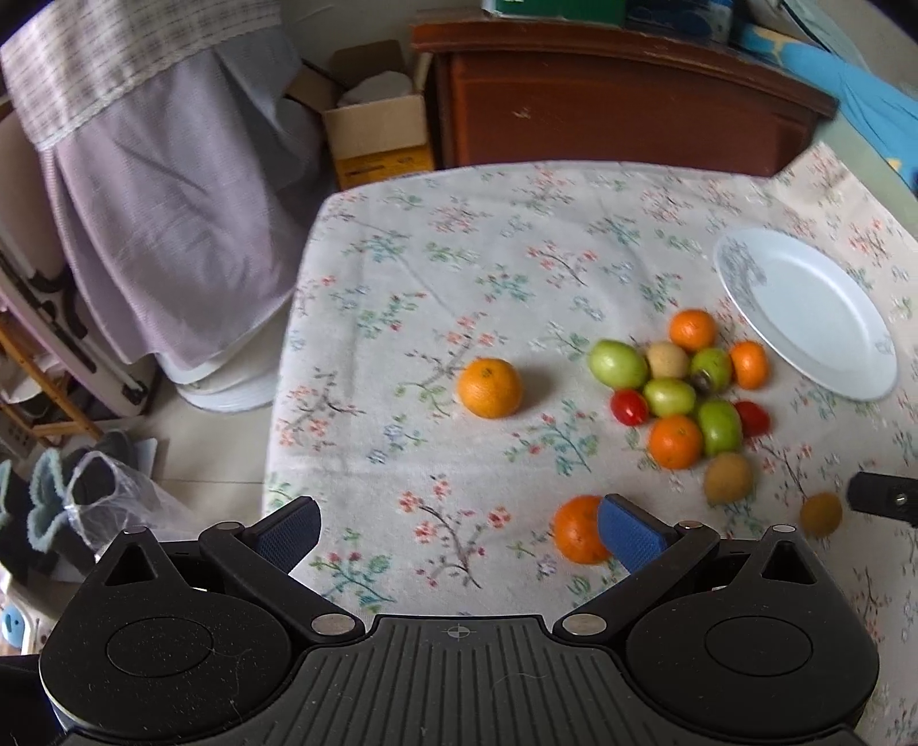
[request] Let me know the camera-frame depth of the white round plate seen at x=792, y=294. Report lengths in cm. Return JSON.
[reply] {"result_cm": 29}
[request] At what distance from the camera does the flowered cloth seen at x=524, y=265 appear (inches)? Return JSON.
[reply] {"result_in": 12}
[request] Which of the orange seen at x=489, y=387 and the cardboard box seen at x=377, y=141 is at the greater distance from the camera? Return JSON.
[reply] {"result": "cardboard box"}
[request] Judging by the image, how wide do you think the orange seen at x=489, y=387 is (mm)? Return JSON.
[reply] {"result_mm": 35}
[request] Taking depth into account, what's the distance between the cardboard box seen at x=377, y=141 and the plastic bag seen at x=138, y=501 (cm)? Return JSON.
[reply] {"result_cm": 54}
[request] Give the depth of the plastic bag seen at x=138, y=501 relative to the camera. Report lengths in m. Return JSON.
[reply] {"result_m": 0.41}
